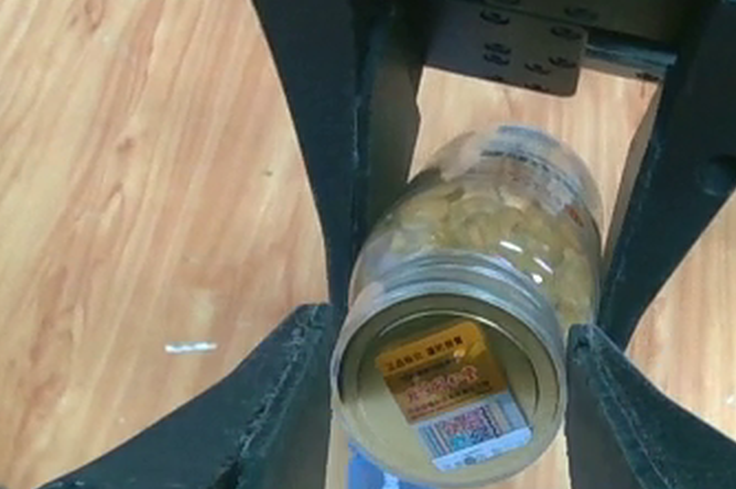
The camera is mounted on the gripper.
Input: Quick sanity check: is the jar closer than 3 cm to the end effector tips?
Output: Yes
